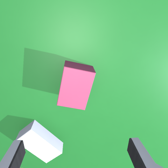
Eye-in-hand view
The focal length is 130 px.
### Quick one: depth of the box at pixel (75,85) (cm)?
21.5 centimetres.

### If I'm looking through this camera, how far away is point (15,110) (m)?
The depth is 0.271 metres.

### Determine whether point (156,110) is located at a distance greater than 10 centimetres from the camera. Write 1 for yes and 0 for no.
1

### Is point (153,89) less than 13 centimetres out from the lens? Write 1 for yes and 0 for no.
0

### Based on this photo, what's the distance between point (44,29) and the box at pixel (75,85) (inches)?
Straight line: 4.1 inches.

